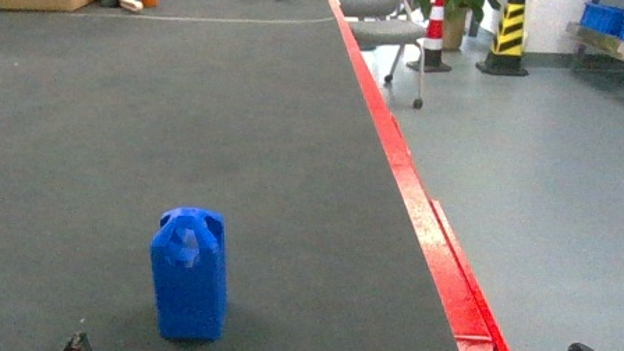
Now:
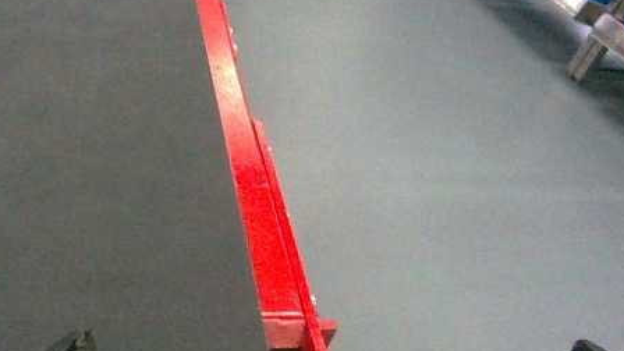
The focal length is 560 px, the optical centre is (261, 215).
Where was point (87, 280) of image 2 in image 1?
[306, 303]
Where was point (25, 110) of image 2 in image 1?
[249, 196]
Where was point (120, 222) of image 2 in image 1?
[328, 266]
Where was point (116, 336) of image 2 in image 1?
[332, 340]
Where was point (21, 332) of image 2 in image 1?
[261, 333]
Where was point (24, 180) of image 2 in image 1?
[253, 239]
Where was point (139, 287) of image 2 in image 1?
[348, 309]
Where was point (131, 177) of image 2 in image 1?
[333, 237]
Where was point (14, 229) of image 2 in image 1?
[249, 269]
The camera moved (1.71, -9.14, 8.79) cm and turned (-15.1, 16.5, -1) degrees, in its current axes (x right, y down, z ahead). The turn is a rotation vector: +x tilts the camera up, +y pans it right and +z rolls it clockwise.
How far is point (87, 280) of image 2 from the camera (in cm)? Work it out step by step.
Same point in image 1: (306, 303)
Lens distortion: small
With the camera's turn undone = (306, 303) rotated by (15.1, -16.5, 1) degrees = (142, 153)
Parallax in y = 153 - 280 = -127 px
Pixels from centre = 153 - 215 = -62 px
Depth = (focal length * move down - pixels from centre * move ahead) / parallax = (560 * (-9.14) - (-62) * 8.79) / (-127) = (-5118.4 - (-544.98)) / (-127) = -4573.42 / (-127) = 36.0 cm
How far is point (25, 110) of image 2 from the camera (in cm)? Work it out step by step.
Same point in image 1: (249, 196)
Lens distortion: small
With the camera's turn undone = (249, 196) rotated by (15.1, -16.5, 1) degrees = (78, 36)
Parallax in y = 36 - 110 = -74 px
Pixels from centre = 36 - 215 = -179 px
Depth = (focal length * move down - pixels from centre * move ahead) / parallax = (560 * (-9.14) - (-179) * 8.79) / (-74) = (-5118.4 - (-1573.41)) / (-74) = -3544.99 / (-74) = 47.9 cm
